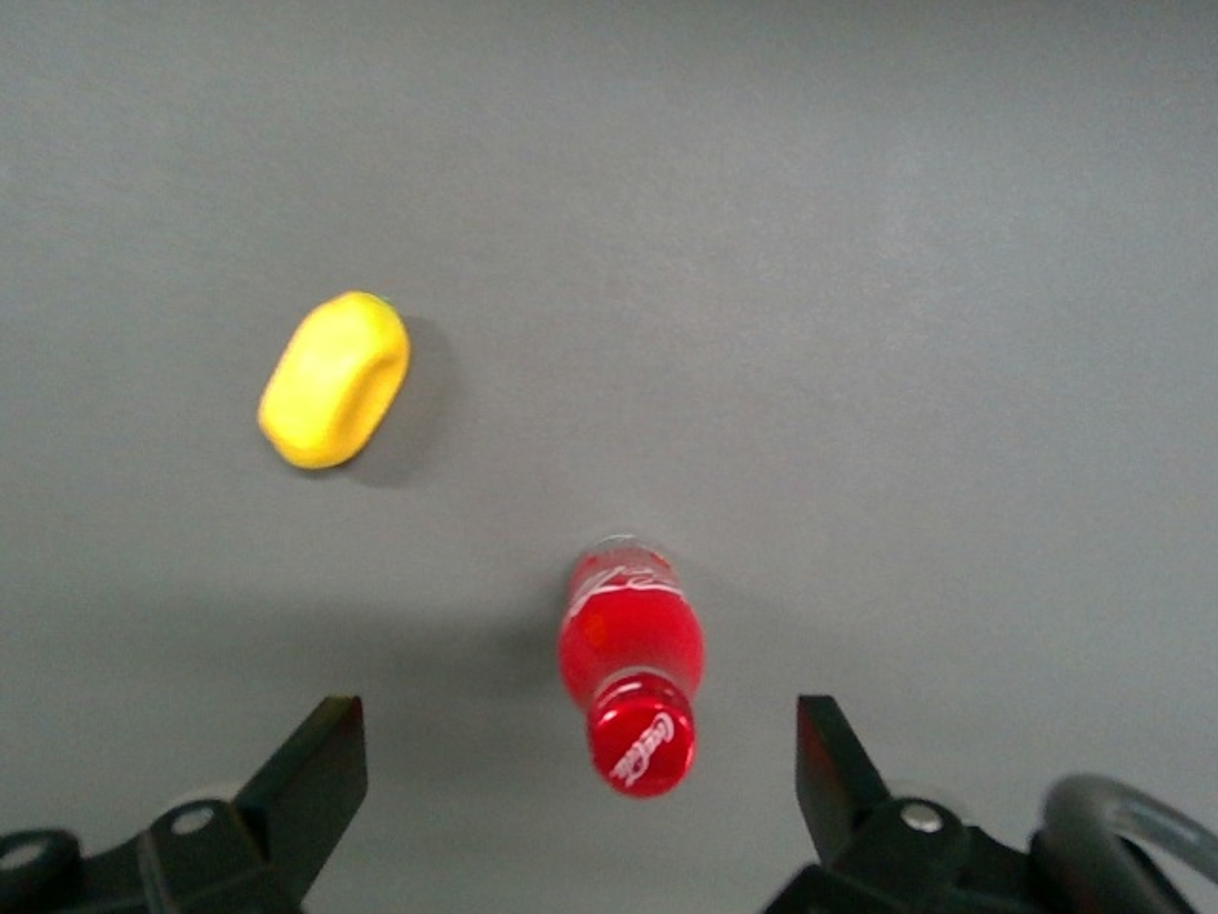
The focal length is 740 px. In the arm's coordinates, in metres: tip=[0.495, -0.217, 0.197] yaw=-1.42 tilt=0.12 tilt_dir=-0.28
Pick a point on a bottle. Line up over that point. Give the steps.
Bottle: at (649, 652)
Going straight down, the gripper lands at: (576, 629)
Error right in the image ≈ 0.020 m
Error up in the image ≈ -0.002 m
Image right, in the arm's axes = (cos(yaw), sin(yaw)) = (cos(-1.42), sin(-1.42)) = (0.150, -0.989)
Image up, in the arm's axes = (-sin(yaw), cos(yaw)) = (0.989, 0.150)
Move = error right × image right + error up × image up = 0.020 × (0.150, -0.989) + (-0.002) × (0.989, 0.150) = (0.001, -0.020) m
Target = tip + move = (0.495, -0.217) + (0.001, -0.020) = (0.496, -0.237) m
Length of the move = √(0.001² + (-0.020)²) = 0.02002 m
Lined up to begin with (within 0.02 m)? 0.02002 ≥ 0.02, so no
